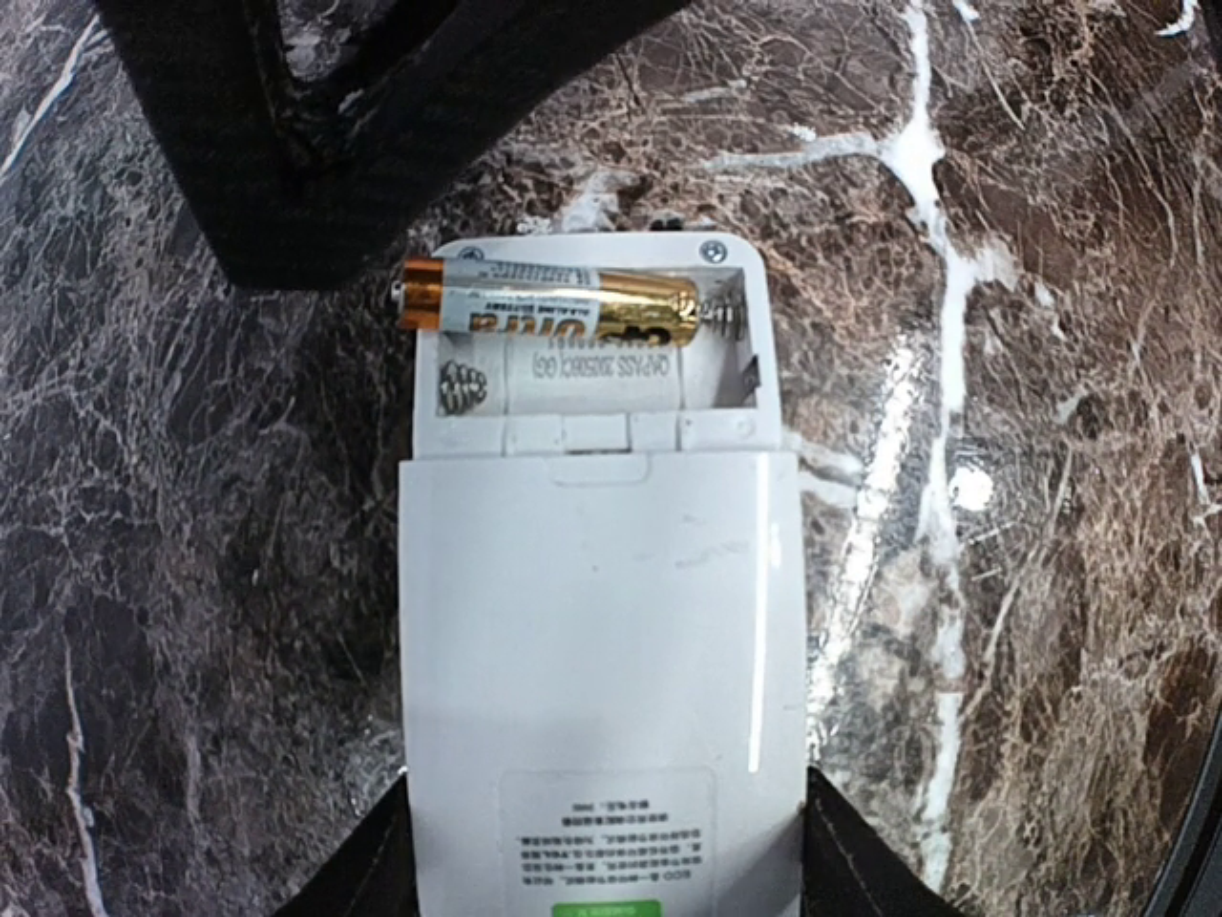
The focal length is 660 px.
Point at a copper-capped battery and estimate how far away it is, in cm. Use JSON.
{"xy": [510, 297], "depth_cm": 8.5}
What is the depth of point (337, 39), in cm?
11.6
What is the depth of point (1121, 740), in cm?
9.4
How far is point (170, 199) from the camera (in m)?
0.111
